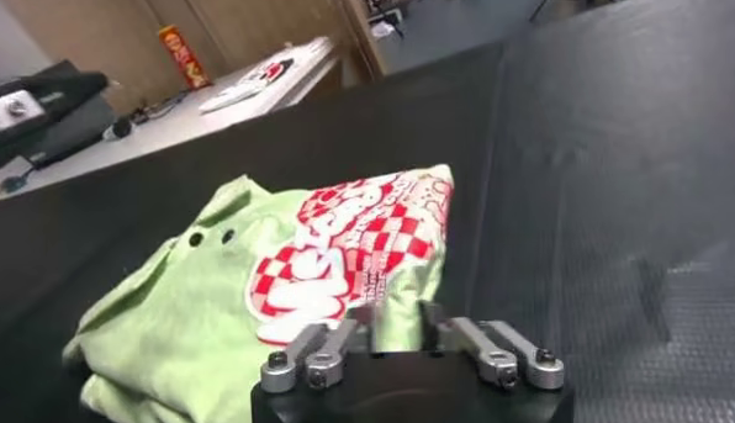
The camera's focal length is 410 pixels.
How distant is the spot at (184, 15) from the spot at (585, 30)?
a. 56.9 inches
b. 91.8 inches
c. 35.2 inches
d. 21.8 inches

a. 56.9 inches

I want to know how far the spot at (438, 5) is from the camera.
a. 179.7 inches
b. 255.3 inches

a. 179.7 inches

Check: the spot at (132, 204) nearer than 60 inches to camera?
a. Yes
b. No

a. Yes

